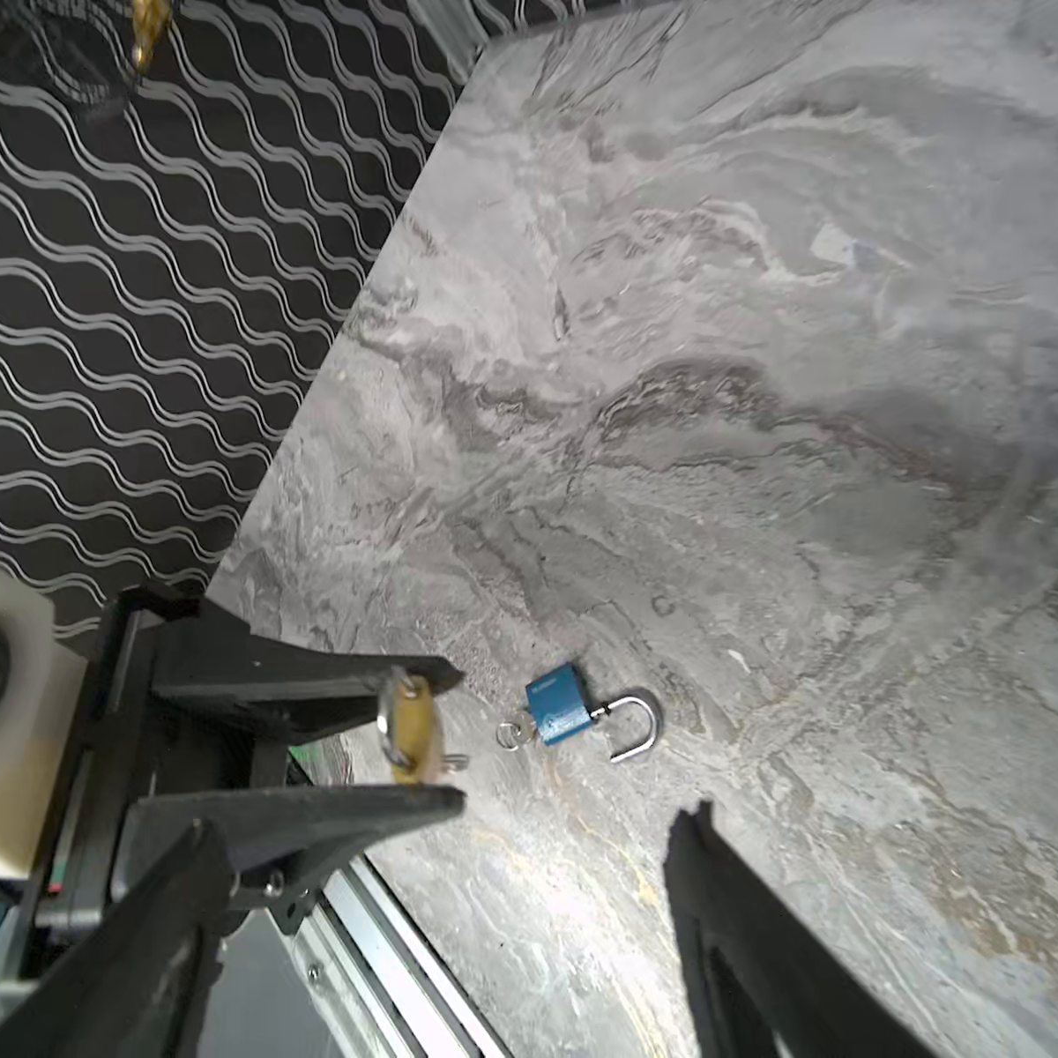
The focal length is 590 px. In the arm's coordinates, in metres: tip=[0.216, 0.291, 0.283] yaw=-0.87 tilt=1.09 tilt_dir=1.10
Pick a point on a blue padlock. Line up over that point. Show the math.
Blue padlock: at (560, 707)
Where the gripper would land: (771, 844)
Gap right in the image ≈ -0.099 m
Gap up in the image ≈ 0.070 m
Image right, in the arm's axes = (cos(yaw), sin(yaw)) = (cos(-0.87), sin(-0.87)) = (0.645, -0.764)
Image up, in the arm's axes = (-sin(yaw), cos(yaw)) = (0.764, 0.645)
Move = gap right × image right + gap up × image up = -0.099 × (0.645, -0.764) + 0.070 × (0.764, 0.645) = (-0.010, 0.121) m
Goal = tip + move = (0.216, 0.291) + (-0.010, 0.121) = (0.206, 0.412) m
Length of the move = √((-0.010)² + 0.121²) = 0.121 m
Lined up before the move (within 0.02 m)? 0.121 ≥ 0.02, so no
